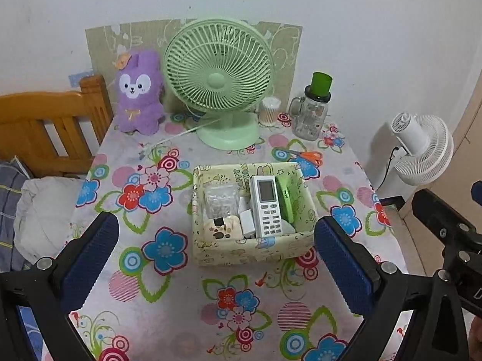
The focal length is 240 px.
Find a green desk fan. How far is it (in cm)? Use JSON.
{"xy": [217, 62], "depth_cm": 39.8}
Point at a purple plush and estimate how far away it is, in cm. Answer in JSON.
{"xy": [140, 78], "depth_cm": 56.8}
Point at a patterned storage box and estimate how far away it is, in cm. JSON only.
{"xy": [242, 251], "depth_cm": 31.8}
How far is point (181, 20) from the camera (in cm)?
54.0
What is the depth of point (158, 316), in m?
0.30
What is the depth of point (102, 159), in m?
0.56
